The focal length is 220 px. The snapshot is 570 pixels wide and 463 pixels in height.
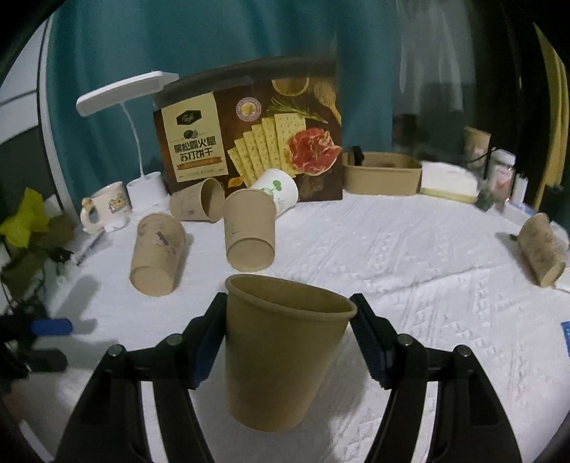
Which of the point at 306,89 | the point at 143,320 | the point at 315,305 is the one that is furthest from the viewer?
the point at 306,89

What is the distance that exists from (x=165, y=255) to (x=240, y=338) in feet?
0.586

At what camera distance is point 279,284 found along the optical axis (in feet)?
0.439

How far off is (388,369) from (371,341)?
0.016 m

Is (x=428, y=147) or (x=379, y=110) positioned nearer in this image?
(x=379, y=110)

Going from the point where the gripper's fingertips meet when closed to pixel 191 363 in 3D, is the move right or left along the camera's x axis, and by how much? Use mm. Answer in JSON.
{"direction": "left", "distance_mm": 36}

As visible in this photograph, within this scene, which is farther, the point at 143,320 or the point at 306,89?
the point at 306,89

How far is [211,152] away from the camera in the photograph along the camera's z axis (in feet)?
1.121

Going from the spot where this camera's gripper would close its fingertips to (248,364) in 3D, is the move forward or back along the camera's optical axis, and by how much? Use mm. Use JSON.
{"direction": "back", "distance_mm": 47}

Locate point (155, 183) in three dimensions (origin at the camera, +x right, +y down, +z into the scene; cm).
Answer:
(-30.9, -12.8, 43.1)

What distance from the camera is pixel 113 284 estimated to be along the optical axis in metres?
0.241

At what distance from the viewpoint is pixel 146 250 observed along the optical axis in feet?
0.674

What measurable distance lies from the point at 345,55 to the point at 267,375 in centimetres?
48.6

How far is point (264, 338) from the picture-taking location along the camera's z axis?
7.8 centimetres

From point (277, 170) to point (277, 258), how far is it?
0.146m

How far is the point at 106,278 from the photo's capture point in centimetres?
25.1

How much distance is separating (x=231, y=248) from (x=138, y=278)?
0.116m

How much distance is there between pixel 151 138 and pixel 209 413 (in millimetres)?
576

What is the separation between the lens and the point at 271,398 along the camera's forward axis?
81mm

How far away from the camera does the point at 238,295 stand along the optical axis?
86mm

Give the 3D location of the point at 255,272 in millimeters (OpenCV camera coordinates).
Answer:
(-37, 40, 249)

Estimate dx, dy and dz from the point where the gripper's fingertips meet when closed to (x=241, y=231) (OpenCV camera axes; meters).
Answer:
(-0.050, -0.044, 0.096)

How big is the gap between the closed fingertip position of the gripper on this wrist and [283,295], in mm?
7

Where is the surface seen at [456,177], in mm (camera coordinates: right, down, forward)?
(326, -117, 318)

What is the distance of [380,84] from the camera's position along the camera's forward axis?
32.0cm

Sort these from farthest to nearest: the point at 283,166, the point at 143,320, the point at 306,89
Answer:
1. the point at 283,166
2. the point at 306,89
3. the point at 143,320

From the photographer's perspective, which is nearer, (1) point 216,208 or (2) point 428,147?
(1) point 216,208
